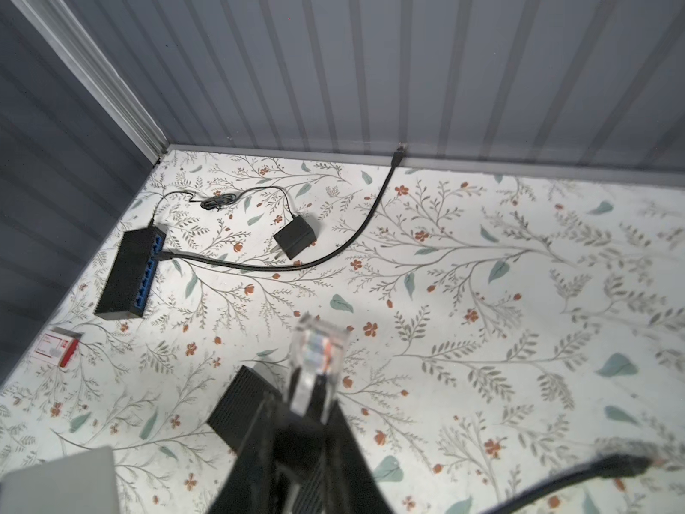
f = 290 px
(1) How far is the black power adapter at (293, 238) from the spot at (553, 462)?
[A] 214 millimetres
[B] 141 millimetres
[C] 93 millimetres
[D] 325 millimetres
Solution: [D] 325 millimetres
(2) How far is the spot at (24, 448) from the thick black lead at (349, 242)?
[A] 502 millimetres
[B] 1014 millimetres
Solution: [A] 502 millimetres
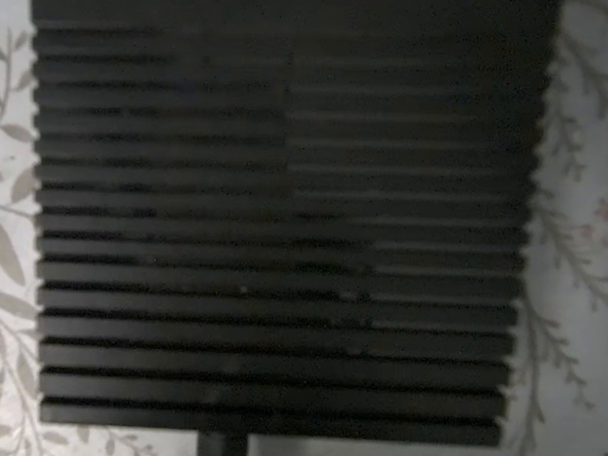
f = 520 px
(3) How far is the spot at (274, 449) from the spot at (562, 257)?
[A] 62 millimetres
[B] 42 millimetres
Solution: [A] 62 millimetres
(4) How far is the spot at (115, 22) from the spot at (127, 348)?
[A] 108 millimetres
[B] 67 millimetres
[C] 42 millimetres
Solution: [C] 42 millimetres
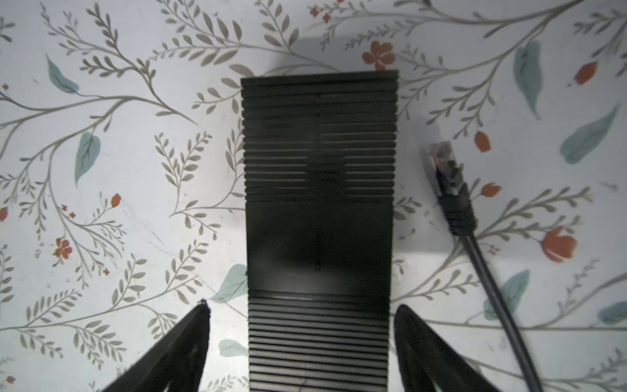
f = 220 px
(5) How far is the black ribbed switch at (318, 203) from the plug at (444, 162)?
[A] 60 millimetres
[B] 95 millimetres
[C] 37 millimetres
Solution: [A] 60 millimetres
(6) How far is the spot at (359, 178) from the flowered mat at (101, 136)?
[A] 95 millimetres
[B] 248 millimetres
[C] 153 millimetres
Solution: [C] 153 millimetres
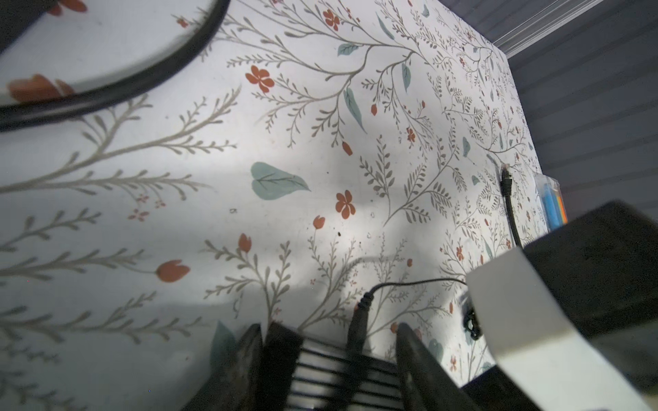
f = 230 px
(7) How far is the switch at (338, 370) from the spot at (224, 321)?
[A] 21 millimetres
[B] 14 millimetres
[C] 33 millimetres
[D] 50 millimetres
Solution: [D] 50 millimetres
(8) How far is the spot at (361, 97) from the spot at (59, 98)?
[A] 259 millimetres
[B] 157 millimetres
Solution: [B] 157 millimetres
